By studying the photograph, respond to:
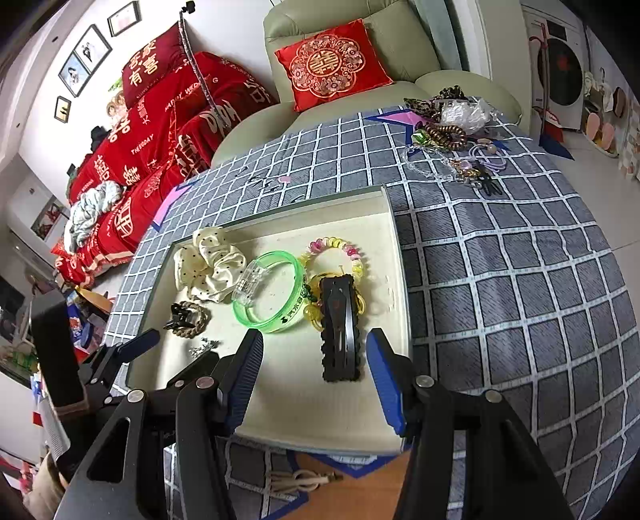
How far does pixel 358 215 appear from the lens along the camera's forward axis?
0.796 ft

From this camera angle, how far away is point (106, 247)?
1332 millimetres

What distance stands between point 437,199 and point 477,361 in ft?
0.530

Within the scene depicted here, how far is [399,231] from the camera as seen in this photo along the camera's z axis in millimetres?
220

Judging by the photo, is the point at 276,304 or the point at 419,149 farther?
the point at 419,149

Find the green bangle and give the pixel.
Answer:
[272, 296]

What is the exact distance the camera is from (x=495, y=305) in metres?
0.149

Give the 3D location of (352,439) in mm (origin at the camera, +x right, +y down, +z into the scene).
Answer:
(27, 116, 142)

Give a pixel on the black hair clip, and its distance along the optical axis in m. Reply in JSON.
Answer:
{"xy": [340, 334], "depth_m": 0.179}

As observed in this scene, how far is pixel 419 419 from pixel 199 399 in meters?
0.071

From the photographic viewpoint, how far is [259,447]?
0.156m

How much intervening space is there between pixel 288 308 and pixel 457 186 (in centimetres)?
21.3

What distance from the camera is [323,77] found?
729mm

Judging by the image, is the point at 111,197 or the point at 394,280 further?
the point at 111,197

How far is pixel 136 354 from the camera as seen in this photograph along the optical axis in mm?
191

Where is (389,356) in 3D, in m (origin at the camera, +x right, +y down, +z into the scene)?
(0.031, 0.034, 0.092)

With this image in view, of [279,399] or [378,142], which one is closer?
[279,399]

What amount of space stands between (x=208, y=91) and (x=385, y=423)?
1101 mm

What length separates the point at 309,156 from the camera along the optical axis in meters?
0.355
